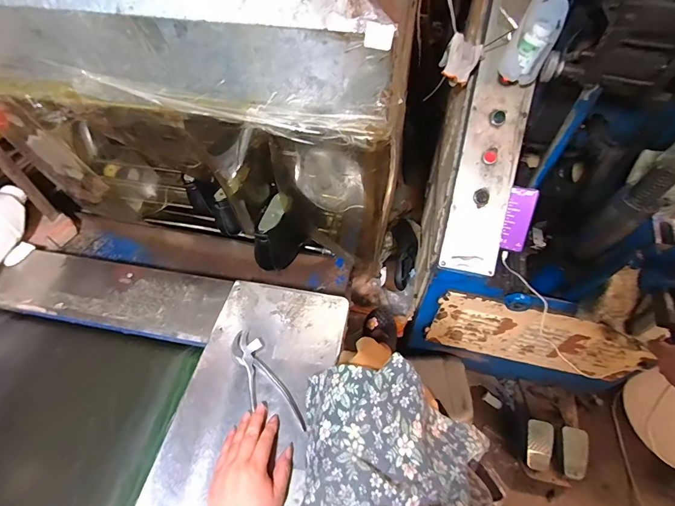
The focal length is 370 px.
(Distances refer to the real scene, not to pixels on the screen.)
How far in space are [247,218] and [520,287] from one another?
2.150 feet

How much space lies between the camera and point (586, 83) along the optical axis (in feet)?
2.210

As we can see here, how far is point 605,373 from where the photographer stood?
1082 millimetres

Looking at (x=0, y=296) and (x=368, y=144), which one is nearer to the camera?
(x=368, y=144)

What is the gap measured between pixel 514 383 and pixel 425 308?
1.824 feet

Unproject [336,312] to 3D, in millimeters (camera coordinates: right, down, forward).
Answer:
(-1, 106, 671)

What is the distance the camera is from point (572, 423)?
4.099 feet

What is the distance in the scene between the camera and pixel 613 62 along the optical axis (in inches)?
24.59

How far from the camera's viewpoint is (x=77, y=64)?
525 mm

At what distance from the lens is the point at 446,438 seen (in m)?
0.500

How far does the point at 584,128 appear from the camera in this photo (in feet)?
3.223

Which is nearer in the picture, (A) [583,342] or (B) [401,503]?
(B) [401,503]

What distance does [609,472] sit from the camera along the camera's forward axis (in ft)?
3.907

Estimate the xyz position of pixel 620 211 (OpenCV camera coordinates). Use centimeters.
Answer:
(55.4, -8.1, 72.9)

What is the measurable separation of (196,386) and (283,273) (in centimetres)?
29.6

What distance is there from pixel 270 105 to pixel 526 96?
0.624 meters

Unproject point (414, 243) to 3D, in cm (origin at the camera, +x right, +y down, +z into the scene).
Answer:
(25.6, -3.1, 123.4)

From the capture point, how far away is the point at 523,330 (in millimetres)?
1000

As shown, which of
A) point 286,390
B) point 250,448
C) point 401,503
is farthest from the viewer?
point 286,390

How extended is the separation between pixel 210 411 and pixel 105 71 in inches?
20.38

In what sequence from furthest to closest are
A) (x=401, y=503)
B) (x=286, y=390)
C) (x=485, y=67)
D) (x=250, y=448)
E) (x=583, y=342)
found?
1. (x=583, y=342)
2. (x=485, y=67)
3. (x=286, y=390)
4. (x=250, y=448)
5. (x=401, y=503)

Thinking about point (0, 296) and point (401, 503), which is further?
point (0, 296)

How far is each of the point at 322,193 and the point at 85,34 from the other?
40.9 centimetres
